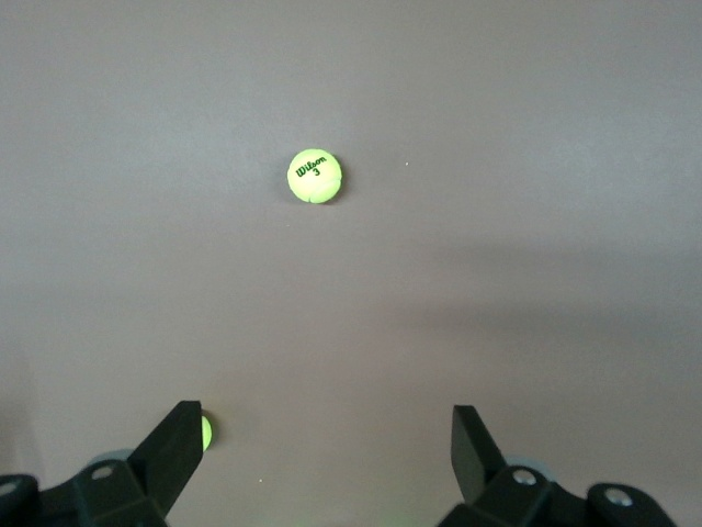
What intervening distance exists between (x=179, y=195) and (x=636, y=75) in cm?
63.0

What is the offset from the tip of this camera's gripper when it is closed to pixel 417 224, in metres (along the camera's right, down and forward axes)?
(0.097, -0.123, 0.424)

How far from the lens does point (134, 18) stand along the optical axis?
0.556 m

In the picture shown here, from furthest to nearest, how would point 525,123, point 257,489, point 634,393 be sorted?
1. point 257,489
2. point 634,393
3. point 525,123

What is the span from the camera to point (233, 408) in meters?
0.646

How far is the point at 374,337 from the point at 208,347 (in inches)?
9.70

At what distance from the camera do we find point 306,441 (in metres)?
0.650

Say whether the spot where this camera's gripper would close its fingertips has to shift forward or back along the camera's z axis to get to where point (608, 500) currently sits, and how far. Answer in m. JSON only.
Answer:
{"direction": "back", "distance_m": 0.069}

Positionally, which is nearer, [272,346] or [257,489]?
[272,346]

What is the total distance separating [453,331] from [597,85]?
0.377 m

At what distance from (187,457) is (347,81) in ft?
1.717

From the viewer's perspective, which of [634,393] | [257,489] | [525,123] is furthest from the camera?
[257,489]

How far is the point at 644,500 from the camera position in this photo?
9.6 cm

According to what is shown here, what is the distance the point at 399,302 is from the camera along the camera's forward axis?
1.993ft

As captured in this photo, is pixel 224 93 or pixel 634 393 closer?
pixel 224 93

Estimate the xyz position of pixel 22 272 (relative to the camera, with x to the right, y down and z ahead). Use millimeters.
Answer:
(-490, 7, 622)

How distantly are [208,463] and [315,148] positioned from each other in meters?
0.508

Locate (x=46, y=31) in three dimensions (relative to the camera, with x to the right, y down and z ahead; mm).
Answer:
(-410, -315, 563)

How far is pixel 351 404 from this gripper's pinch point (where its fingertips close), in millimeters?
493

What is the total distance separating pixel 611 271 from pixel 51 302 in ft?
2.668

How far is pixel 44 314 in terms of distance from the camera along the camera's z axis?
24.87 inches

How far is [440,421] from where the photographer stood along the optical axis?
25.04 inches

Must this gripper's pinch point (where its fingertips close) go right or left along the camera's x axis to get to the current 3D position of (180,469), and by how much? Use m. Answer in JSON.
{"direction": "left", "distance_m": 0.045}

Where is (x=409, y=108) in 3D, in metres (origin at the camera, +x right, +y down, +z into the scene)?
(0.073, -0.212, 0.563)

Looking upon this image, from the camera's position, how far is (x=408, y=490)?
2.157 ft

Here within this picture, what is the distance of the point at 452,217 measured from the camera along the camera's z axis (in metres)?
0.585
